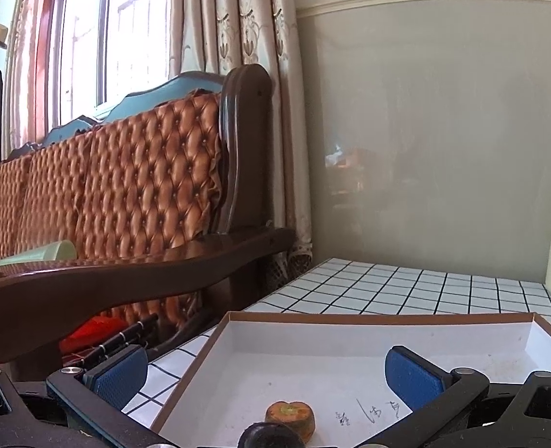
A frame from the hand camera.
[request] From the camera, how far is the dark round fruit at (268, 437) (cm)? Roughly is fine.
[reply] 19
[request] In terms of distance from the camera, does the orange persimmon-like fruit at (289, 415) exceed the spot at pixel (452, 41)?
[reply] Nope.
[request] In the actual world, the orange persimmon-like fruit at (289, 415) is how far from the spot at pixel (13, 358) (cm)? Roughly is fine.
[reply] 26
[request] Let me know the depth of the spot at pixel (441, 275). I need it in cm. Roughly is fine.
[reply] 59
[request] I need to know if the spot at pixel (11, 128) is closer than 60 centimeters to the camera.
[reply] Nope.
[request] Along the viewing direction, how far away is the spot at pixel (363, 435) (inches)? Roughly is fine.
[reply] 9
